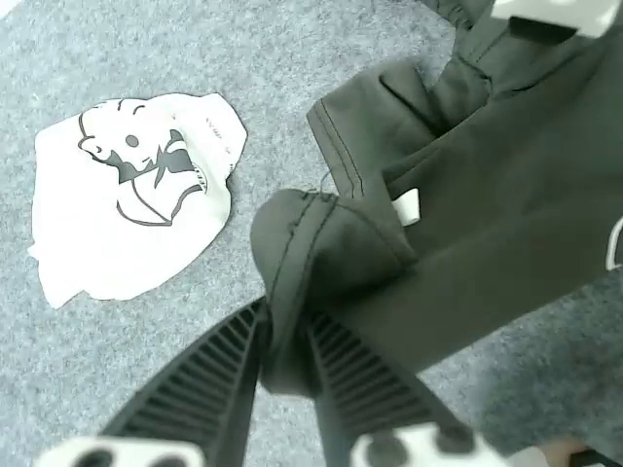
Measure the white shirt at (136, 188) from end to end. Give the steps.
True span ≈ 14.4 cm
Endpoints: (128, 98), (147, 291)
Span in the image = √((147 - 128)² + (291 - 98)²) = 194 px
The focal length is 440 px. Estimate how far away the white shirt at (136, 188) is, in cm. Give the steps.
Distance from the camera = focal length × true span / span in the image = 440 × 14.4 / 194 = 32.7 cm
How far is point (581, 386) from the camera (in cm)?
22.5
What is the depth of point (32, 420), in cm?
36.4
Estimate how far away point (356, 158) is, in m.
0.254
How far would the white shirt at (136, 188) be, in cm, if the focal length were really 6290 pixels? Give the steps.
Distance from the camera = focal length × true span / span in the image = 6290 × 14.4 / 194 = 466.9 cm
